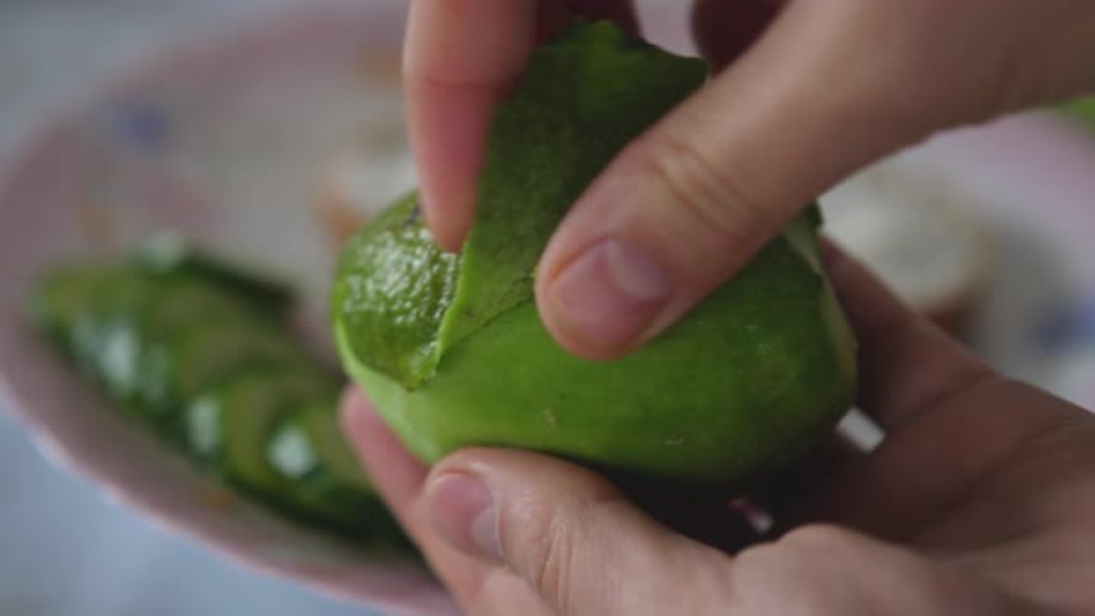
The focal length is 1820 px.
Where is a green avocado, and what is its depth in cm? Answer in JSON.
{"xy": [500, 338], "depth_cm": 29.8}
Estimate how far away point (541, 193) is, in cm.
29.8
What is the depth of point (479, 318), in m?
0.295
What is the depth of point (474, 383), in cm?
30.2
